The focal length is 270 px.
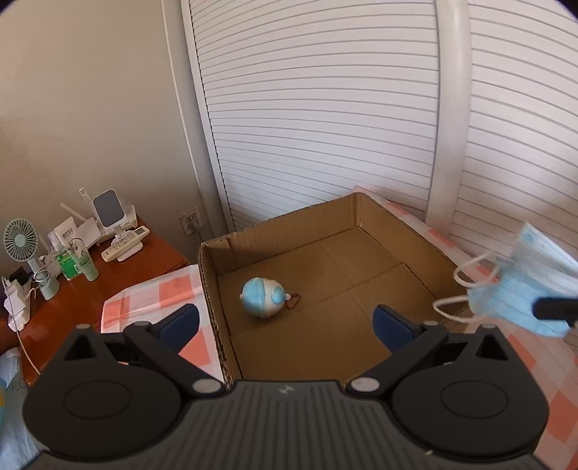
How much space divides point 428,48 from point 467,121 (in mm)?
136

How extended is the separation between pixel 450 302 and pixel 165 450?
310 millimetres

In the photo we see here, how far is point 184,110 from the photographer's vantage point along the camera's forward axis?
78.5 cm

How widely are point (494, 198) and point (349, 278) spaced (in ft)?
0.916

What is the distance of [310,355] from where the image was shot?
0.866 ft

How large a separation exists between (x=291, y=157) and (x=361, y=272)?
1.358ft

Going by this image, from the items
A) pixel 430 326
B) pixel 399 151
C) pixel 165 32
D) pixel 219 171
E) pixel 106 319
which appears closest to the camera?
pixel 430 326

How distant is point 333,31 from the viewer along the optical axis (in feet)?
1.286

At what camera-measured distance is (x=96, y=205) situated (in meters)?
0.513

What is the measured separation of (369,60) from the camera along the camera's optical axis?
0.387 metres

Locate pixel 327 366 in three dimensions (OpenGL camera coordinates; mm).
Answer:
(42, -125, -250)

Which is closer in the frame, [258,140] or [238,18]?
[238,18]

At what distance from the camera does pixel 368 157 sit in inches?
20.16

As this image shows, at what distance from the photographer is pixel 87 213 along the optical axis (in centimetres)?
67.2

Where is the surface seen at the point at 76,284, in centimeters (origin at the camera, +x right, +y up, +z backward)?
(-50.7, -9.9, -50.1)

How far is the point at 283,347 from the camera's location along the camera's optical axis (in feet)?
0.907

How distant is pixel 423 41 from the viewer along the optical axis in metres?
0.299

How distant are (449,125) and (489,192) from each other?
0.408 feet

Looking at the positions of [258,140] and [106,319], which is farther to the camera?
[258,140]

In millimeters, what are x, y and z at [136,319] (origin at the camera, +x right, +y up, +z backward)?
(-221, -112, -343)

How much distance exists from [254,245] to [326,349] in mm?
179

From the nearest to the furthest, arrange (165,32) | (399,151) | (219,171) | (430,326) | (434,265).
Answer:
(430,326) → (434,265) → (399,151) → (165,32) → (219,171)

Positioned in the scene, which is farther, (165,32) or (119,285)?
(165,32)
